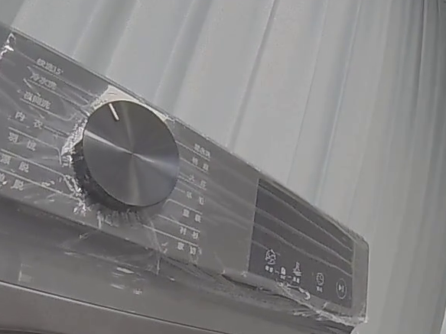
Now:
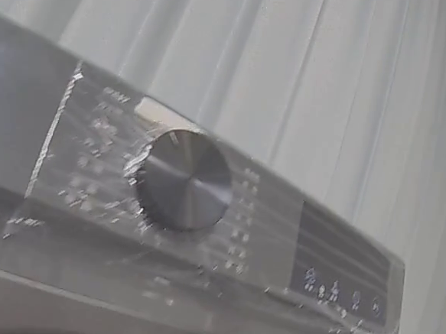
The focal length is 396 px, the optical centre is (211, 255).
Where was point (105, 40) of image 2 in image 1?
[58, 22]
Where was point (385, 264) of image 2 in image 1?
[348, 244]
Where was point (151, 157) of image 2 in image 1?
[88, 132]
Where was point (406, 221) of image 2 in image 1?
[367, 207]
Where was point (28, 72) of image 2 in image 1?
out of view
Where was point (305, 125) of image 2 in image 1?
[262, 114]
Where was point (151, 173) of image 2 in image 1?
[90, 148]
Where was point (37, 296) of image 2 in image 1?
out of view
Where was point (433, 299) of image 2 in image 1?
[397, 283]
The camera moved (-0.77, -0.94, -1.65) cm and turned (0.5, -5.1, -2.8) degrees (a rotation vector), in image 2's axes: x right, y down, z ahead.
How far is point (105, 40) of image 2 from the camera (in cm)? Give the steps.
In image 1: (58, 22)
Lens distortion: too large to triangulate
Depth by eye ≈ 70.9 cm
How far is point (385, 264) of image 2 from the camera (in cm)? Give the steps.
In image 1: (348, 244)
Lens distortion: too large to triangulate
Depth by eye ≈ 38.2 cm
